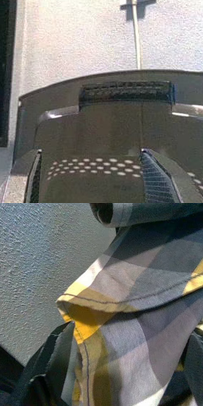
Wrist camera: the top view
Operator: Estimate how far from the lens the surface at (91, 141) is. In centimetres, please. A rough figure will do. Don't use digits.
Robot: Forty-five centimetres.
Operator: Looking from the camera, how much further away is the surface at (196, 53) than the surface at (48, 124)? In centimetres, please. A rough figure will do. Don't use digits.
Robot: Ten centimetres.
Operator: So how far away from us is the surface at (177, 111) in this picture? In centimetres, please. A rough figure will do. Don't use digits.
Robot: Forty centimetres.
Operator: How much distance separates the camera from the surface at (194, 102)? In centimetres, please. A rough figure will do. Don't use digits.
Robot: Forty centimetres.
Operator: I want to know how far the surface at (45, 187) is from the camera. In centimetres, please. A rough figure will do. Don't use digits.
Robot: Forty-eight centimetres.
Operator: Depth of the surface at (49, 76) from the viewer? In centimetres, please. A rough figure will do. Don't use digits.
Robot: Seventy-one centimetres.
